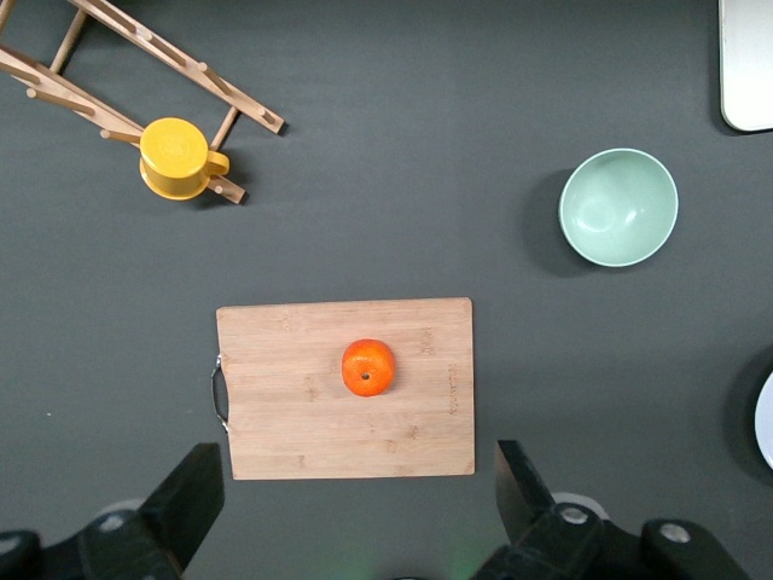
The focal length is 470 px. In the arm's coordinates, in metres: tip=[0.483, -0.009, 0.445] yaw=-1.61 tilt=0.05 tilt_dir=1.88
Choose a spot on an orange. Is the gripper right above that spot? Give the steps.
Orange: at (368, 359)
Spot straight below the gripper: (397, 307)
Gap right in the image ≈ -0.033 m
Gap up in the image ≈ -0.053 m
Image right, in the arm's axes = (cos(yaw), sin(yaw)) = (cos(-1.61), sin(-1.61)) = (-0.039, -0.999)
Image up, in the arm's axes = (-sin(yaw), cos(yaw)) = (0.999, -0.039)
Move = gap right × image right + gap up × image up = -0.033 × (-0.039, -0.999) + (-0.053) × (0.999, -0.039) = (-0.052, 0.035) m
New position = tip + move = (0.483, -0.009) + (-0.052, 0.035) = (0.431, 0.026) m
Length of the move = √((-0.052)² + 0.035²) = 0.063 m
Lined up (within 0.02 m)? 0.063 ≥ 0.02, so no
